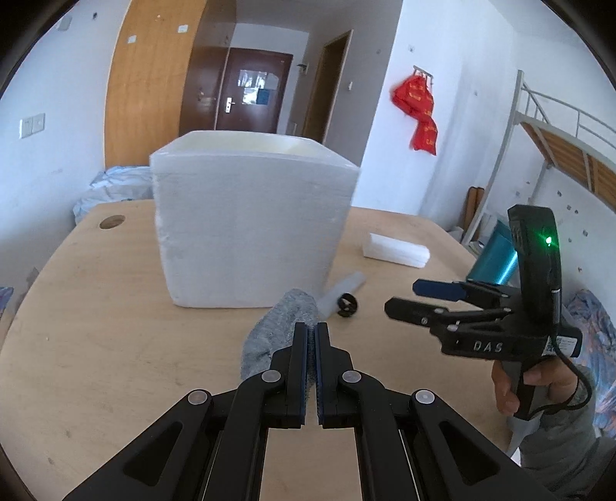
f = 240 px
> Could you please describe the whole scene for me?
A wooden table in a white-walled room holds a large open white box, with a few small items beside it, and a black gripper in the foreground is at a piece of gray fabric. On the right, a person's hand holds another black gripper with a green light, near a teal cylinder and a raised bunk bed. In the background there are doors and red bags hanging on the wall.
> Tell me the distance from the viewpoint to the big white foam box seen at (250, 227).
189 mm.
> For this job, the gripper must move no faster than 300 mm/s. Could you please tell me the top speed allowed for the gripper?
300 mm/s
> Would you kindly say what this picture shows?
It shows a black gripper at a piece of gray fabric on a wooden table, in front of a big white box, while someone holds a second gripper on the right.
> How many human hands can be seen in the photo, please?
One hand
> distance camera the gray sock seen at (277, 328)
122 mm.
